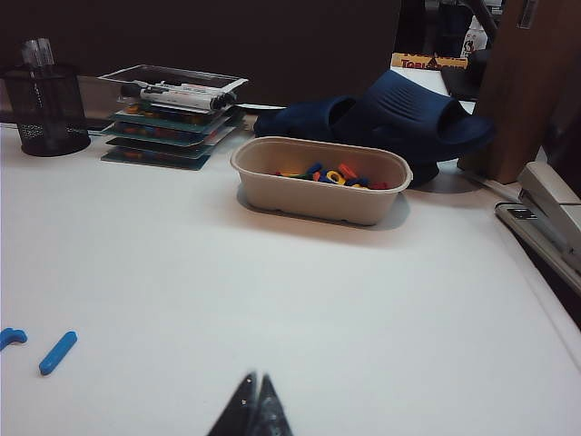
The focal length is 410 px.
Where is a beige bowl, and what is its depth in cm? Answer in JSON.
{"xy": [271, 196], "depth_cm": 42.5}
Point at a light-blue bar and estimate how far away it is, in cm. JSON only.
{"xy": [57, 352], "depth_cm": 26.4}
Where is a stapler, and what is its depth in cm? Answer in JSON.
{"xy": [545, 209], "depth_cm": 40.0}
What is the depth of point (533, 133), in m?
0.509
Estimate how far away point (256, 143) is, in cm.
48.5
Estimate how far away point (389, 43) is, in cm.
64.2
